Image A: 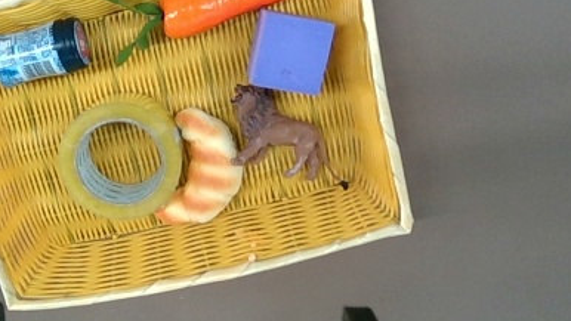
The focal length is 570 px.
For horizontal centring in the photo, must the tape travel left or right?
Right.
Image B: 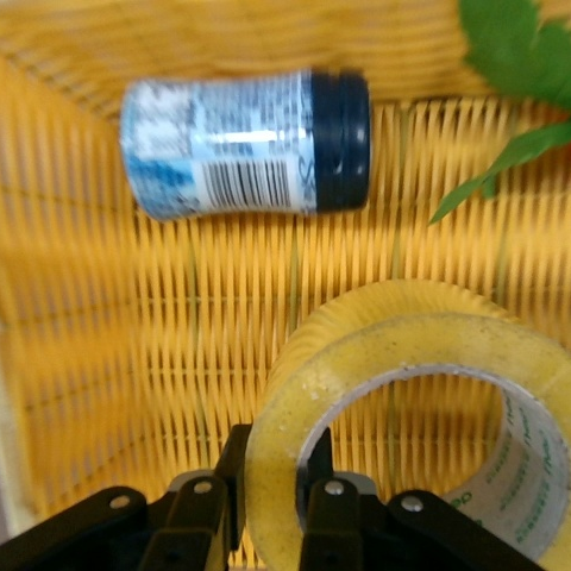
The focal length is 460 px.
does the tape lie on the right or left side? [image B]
Right.
